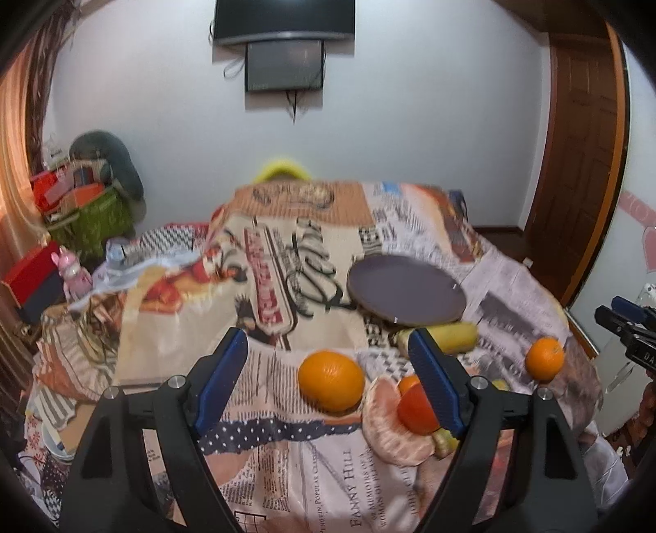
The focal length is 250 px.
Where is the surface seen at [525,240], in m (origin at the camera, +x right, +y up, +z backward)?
(1.822, 0.223, -1.807)

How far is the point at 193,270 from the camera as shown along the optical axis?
34.3cm

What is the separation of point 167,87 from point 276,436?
61.65 inches

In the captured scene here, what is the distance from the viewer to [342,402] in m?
0.21

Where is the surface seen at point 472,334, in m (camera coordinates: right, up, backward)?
(0.183, -0.090, -0.276)

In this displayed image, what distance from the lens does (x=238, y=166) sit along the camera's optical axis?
49.79 inches

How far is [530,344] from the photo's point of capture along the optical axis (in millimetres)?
282

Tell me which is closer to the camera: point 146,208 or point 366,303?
point 366,303

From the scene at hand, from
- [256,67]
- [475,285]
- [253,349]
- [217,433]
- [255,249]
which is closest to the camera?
[217,433]

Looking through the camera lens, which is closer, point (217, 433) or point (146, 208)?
point (217, 433)

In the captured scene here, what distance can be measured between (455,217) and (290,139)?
984mm

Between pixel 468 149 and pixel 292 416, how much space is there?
5.965ft

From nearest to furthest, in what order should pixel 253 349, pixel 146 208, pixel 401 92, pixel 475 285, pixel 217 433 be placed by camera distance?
1. pixel 217 433
2. pixel 253 349
3. pixel 475 285
4. pixel 401 92
5. pixel 146 208

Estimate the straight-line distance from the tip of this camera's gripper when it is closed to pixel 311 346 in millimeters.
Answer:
182

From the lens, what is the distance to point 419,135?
1.33 m

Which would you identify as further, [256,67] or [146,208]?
[146,208]

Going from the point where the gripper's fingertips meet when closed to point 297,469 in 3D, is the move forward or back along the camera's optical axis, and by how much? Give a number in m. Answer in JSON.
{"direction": "forward", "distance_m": 0.031}

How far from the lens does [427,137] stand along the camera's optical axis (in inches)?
52.78

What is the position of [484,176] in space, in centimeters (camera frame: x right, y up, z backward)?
(117.0, 66.0, -154.6)

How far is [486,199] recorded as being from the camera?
5.465 feet

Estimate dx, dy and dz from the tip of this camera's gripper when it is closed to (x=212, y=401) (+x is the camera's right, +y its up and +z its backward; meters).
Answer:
(-0.038, -0.010, 0.063)

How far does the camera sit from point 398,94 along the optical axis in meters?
1.17

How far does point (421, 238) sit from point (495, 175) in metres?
1.62

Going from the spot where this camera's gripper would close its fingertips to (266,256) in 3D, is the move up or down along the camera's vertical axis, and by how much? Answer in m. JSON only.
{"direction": "up", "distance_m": 0.048}

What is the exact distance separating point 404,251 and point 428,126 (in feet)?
4.06

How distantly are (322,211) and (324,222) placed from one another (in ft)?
0.16

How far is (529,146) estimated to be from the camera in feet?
4.70
